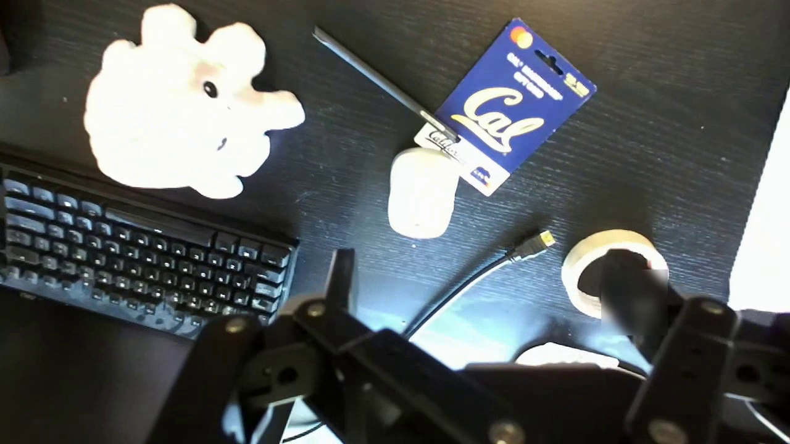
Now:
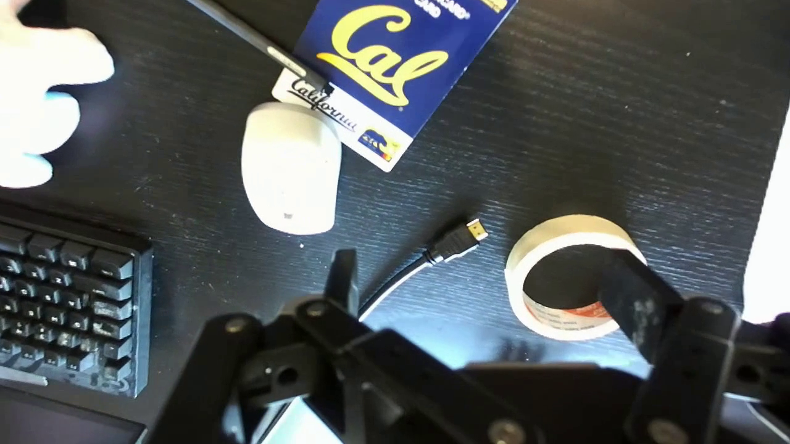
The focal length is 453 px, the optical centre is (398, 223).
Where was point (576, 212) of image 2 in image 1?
[618, 228]
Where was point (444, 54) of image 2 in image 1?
[541, 120]
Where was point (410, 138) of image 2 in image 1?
[507, 173]
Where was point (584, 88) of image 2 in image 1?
[632, 145]
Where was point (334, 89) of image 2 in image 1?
[461, 139]
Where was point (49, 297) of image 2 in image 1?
[222, 279]
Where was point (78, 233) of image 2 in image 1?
[251, 232]
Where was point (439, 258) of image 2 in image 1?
[518, 257]
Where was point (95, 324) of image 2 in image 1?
[254, 300]
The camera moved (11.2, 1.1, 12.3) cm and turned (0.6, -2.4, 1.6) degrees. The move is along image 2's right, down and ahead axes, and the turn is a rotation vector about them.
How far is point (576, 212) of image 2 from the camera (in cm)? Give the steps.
Same point in image 1: (618, 228)
Lens distortion: small
Without the rotation = (618, 228) rotated by (-0.6, 2.4, -1.6) degrees = (642, 226)
Disparity in x = 642 - 576 = 66 px
Pixels from centre = 642 - 398 = 244 px
Depth = (focal length * move right - pixels from centre * move ahead) / disparity = (453 * 11.2 - 244 * 12.3) / 66 = (5073.6 - 3001.2) / 66 = 2072.4 / 66 = 31.4 cm
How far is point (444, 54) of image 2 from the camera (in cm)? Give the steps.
Same point in image 1: (541, 120)
Lens distortion: small
Without the rotation = (541, 120) rotated by (-0.6, 2.4, -1.6) degrees = (559, 119)
Disparity in x = 559 - 444 = 115 px
Pixels from centre = 559 - 398 = 161 px
Depth = (focal length * move right - pixels from centre * move ahead) / disparity = (453 * 11.2 - 161 * 12.3) / 115 = (5073.6 - 1980.3) / 115 = 3093.3 / 115 = 26.9 cm
